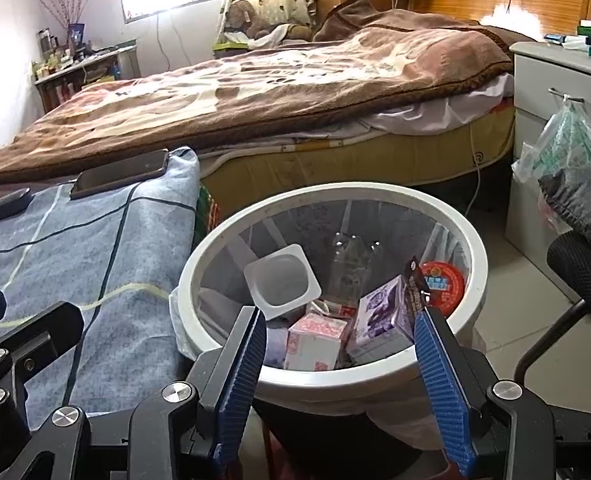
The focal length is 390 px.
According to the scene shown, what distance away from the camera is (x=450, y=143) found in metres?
0.878

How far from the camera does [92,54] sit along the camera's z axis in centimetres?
235.9

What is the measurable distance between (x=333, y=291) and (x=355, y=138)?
578 mm

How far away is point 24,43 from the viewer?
199.6 cm

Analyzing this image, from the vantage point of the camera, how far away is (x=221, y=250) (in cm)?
35.3

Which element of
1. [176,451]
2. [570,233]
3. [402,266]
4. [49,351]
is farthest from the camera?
[570,233]

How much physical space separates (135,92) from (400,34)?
3.859 feet

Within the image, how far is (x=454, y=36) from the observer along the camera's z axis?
0.993 m

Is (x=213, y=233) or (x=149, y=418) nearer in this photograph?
(x=149, y=418)

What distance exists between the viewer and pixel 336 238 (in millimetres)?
382

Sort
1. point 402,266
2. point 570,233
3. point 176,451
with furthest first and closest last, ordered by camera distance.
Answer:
point 570,233
point 402,266
point 176,451

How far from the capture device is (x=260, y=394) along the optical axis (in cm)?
21.9

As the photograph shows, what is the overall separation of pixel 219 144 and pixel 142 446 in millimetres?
845

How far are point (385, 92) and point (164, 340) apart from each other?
2.618 ft

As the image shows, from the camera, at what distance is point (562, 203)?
41.7cm

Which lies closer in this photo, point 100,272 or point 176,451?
point 176,451

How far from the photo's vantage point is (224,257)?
0.355m

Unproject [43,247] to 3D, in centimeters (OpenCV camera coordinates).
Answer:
(-30.6, 1.3, 40.1)

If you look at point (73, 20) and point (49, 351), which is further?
point (73, 20)

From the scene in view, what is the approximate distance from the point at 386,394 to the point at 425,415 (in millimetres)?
52

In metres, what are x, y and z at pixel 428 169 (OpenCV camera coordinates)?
(0.325, -0.172, 0.909)

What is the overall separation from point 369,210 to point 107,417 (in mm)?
336

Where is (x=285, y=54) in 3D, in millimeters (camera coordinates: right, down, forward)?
(-68, -920, 1787)
